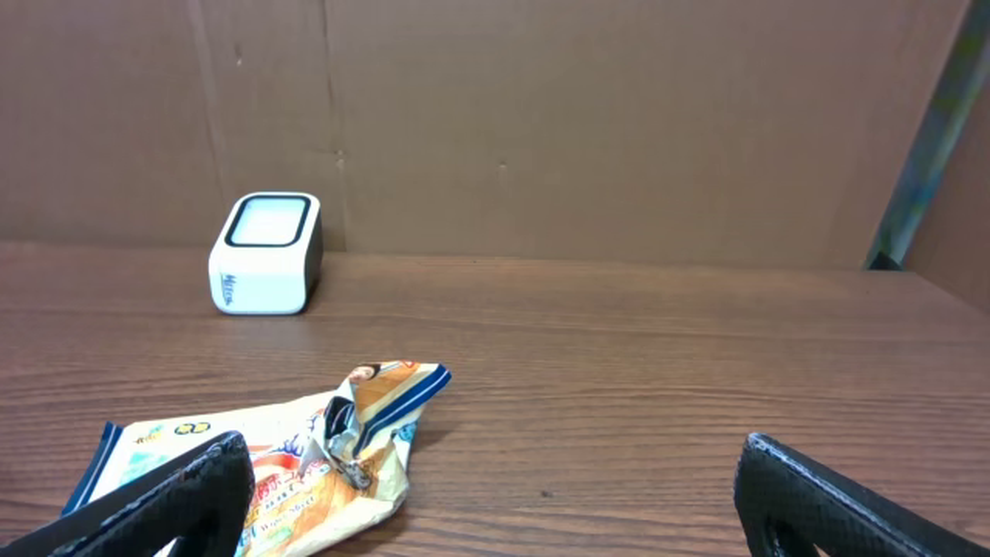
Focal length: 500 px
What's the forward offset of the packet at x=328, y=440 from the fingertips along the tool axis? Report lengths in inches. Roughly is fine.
Roughly 6 inches

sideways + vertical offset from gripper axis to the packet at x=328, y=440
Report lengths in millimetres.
90 millimetres left, 124 millimetres down

